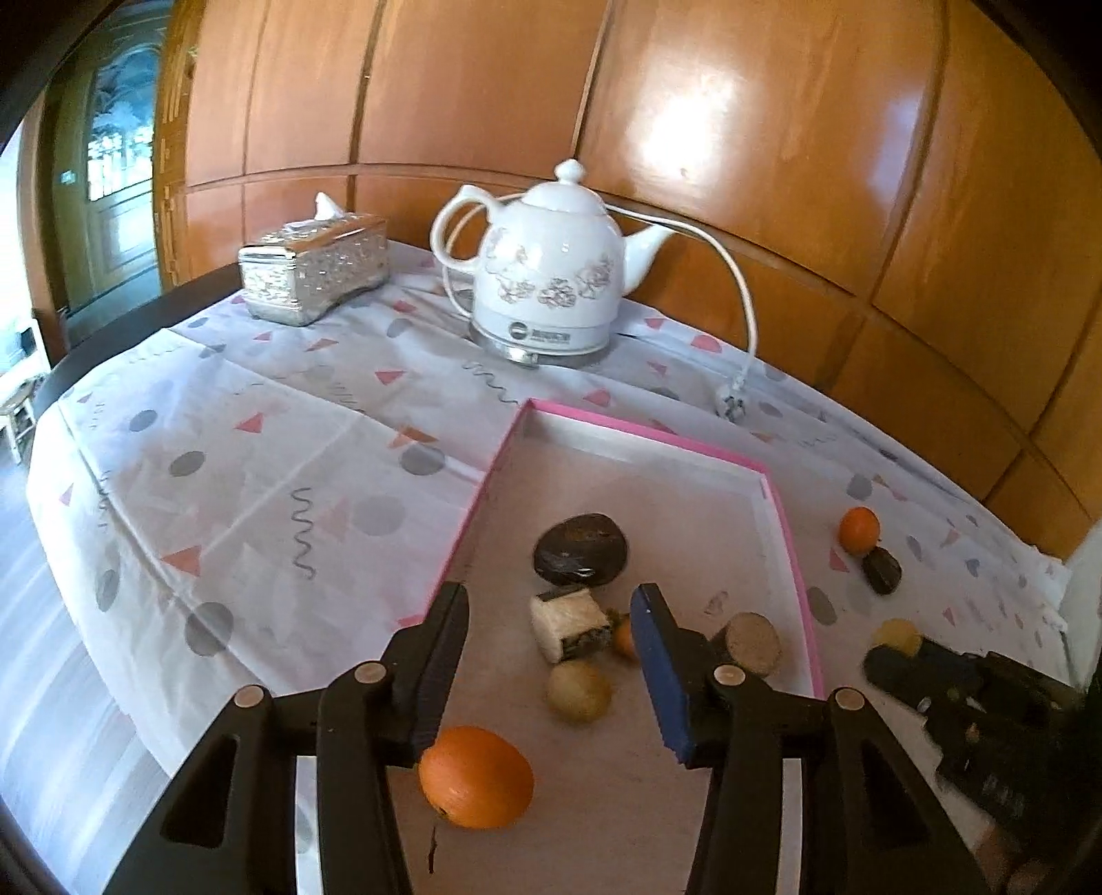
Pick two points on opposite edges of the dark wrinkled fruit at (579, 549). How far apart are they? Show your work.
Actual span ≈ 4.6 cm
Edges: (534, 549), (627, 549)
Apparent span = 627 − 534 = 93 px
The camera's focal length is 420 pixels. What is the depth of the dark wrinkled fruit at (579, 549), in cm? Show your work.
Distance from the camera = focal length × actual span ÷ apparent span = 420 × 4.6 ÷ 93 = 20.8 cm
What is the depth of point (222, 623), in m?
0.154
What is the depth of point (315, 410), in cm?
28.7
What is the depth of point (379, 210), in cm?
53.5
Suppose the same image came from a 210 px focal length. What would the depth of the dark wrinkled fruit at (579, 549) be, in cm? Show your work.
Distance from the camera = focal length × actual span ÷ apparent span = 210 × 4.6 ÷ 93 = 10.4 cm
